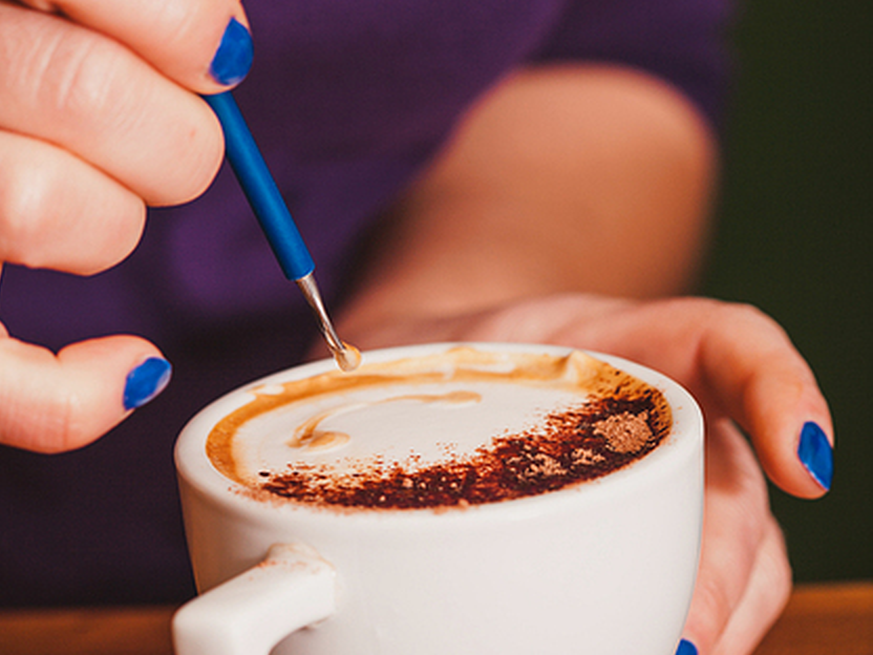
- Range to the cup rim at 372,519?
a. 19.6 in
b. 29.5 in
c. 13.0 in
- c
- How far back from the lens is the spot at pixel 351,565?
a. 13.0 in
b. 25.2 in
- a
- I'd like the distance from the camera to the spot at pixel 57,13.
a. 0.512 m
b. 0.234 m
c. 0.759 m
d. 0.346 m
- d
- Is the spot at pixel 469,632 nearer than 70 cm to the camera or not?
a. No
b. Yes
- b
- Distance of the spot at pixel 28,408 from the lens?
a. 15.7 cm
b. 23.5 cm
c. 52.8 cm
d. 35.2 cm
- d
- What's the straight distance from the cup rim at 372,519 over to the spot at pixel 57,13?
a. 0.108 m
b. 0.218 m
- a
